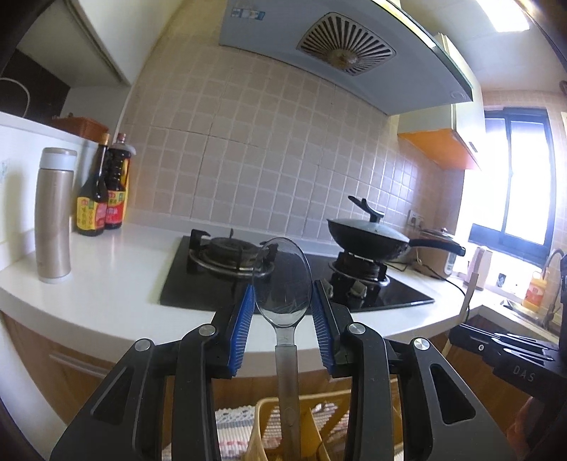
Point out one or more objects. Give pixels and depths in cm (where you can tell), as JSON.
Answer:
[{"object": "clear plastic spoon", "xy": [283, 283]}, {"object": "yellow slatted utensil basket", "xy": [337, 411], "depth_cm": 15.5}]

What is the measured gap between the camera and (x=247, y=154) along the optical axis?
2.478ft

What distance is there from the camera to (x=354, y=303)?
447 millimetres

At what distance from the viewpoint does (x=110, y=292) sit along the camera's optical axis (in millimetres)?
246

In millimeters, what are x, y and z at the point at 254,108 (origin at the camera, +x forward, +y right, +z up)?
(720, -107, 480)

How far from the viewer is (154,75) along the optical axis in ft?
1.790

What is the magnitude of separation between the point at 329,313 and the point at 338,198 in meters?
0.890

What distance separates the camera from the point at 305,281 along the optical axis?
120mm

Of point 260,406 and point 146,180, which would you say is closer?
point 260,406

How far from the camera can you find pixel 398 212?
1079 mm

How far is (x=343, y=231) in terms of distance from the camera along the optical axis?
62.5 cm

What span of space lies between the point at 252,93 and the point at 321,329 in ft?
2.807

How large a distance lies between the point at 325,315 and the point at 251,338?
0.685 ft

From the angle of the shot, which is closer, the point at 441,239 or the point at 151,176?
the point at 151,176

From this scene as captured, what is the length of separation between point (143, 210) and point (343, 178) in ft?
2.707

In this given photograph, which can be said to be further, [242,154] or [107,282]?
[242,154]

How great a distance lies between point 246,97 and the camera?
0.697m

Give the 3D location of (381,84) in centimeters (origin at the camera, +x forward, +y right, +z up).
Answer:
(70.2, 42.2, 64.9)
